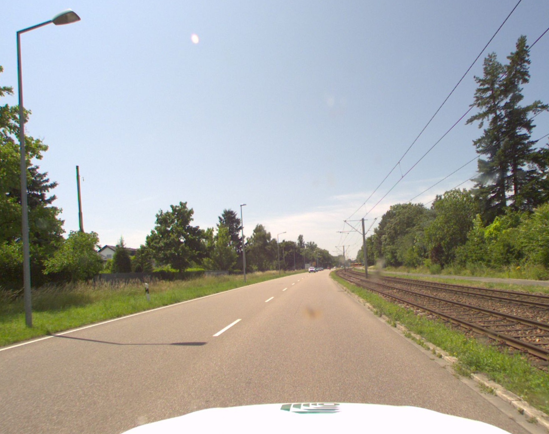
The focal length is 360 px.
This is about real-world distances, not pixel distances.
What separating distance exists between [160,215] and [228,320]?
35303mm

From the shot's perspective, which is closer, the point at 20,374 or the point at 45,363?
the point at 20,374

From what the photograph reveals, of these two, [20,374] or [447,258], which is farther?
[447,258]

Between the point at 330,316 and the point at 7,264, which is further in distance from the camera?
the point at 7,264

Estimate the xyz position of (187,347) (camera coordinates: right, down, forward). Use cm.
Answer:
(-174, 261, 726)

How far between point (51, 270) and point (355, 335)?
863 inches

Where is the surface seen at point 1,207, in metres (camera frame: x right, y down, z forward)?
(-11.93, -0.31, 17.32)

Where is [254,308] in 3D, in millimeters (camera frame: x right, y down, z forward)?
(-756, 3642, 14356)

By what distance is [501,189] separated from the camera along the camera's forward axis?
44.0 meters

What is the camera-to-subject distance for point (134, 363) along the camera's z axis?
5994mm

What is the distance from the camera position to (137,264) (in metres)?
51.7

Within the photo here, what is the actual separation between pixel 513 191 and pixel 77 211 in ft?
151

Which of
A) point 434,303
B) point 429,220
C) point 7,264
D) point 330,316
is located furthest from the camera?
point 429,220

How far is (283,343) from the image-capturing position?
726 cm

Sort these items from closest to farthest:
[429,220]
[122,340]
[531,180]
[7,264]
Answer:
[122,340] < [7,264] < [531,180] < [429,220]

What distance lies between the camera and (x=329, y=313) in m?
12.3

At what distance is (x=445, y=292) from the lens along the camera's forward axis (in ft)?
60.5

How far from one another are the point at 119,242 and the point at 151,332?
127ft

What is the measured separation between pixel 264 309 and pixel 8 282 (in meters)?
18.0

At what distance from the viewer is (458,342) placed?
5947mm

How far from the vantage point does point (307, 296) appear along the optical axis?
20571mm

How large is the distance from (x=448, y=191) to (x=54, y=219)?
45.7 meters

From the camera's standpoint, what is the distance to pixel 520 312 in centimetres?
992
